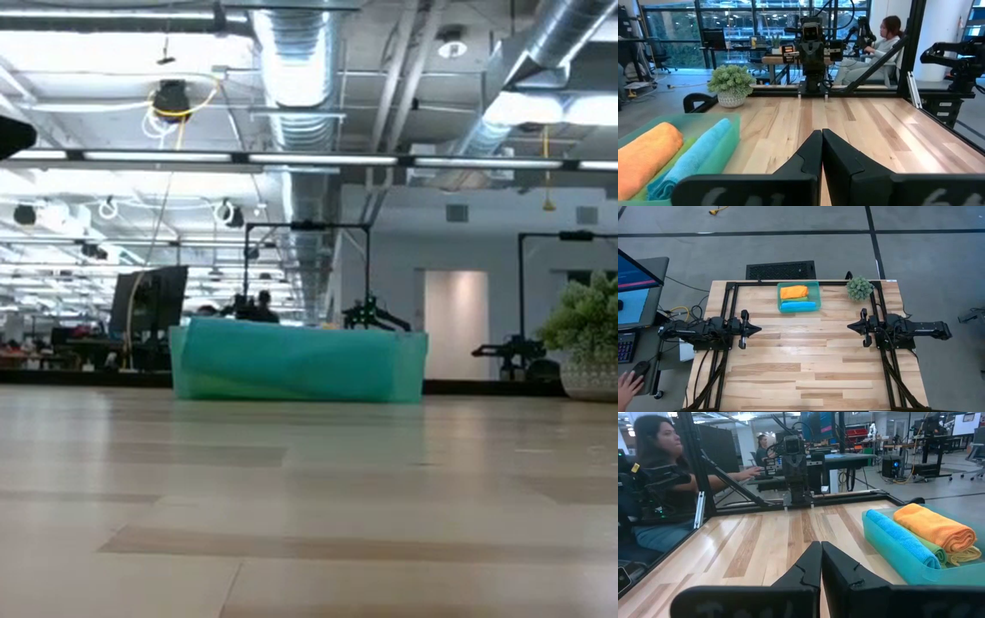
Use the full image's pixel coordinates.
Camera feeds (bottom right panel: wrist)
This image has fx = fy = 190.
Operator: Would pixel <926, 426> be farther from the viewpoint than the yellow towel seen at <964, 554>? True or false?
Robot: true
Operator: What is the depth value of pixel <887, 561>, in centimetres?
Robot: 38.2 centimetres
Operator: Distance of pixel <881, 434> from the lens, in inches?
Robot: 175.4 inches
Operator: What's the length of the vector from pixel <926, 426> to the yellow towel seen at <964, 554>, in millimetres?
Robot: 4797 millimetres
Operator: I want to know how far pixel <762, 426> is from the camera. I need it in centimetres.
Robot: 363.0 centimetres
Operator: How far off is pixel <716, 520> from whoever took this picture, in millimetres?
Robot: 724 millimetres
